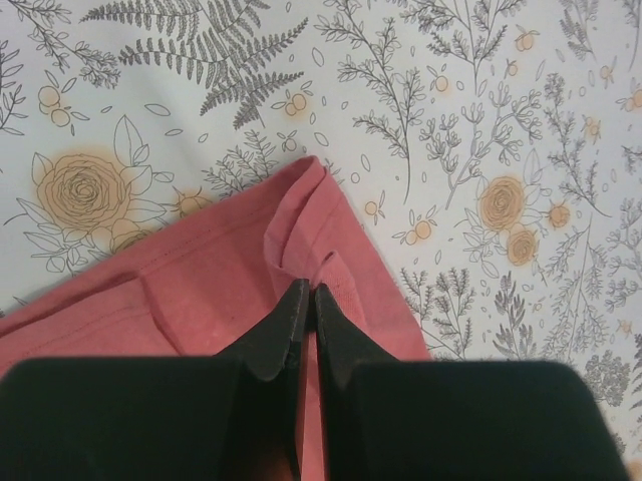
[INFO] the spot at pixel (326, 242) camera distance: 22.5 centimetres
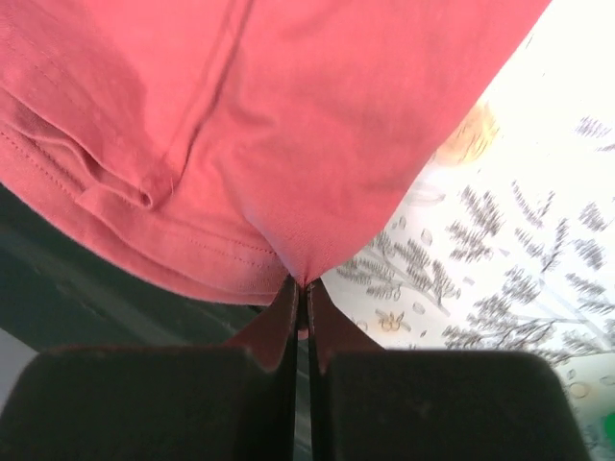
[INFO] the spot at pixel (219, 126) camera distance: 16.9 centimetres
